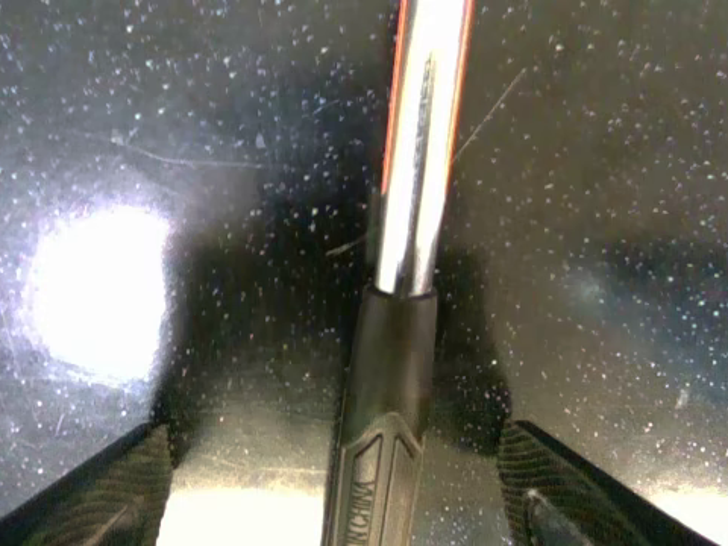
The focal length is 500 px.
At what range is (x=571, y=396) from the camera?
0.328ft

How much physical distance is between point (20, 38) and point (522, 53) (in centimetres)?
8.1

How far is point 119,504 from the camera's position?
0.07 metres

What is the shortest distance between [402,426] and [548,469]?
0.080ft

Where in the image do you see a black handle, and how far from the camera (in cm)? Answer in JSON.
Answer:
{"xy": [375, 425], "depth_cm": 8.9}

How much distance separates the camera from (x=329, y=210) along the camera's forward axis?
8.7 cm

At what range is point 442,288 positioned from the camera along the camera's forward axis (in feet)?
0.30

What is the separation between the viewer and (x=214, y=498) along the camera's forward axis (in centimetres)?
9.8

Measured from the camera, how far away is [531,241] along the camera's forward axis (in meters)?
0.09

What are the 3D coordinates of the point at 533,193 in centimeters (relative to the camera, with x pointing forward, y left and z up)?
(8.9, -3.0, 1.4)

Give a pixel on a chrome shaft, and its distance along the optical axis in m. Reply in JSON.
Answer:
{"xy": [417, 152], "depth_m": 0.082}

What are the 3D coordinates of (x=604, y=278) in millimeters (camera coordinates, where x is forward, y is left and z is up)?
(95, -45, -1)

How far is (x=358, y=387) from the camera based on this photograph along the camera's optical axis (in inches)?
3.51

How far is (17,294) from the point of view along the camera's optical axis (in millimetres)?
85

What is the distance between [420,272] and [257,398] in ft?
0.13

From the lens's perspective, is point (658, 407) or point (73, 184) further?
point (658, 407)

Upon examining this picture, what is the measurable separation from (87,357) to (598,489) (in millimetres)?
87
